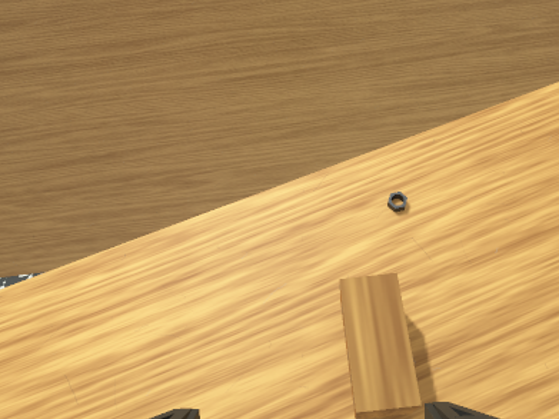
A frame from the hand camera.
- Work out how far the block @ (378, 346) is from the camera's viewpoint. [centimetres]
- 20.0 centimetres
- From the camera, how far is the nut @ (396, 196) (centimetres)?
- 26.8 centimetres
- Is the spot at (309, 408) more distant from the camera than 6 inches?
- yes
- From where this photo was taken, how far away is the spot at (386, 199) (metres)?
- 0.271 metres
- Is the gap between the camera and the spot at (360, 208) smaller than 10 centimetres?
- no
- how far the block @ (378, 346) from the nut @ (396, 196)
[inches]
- 3.8 inches
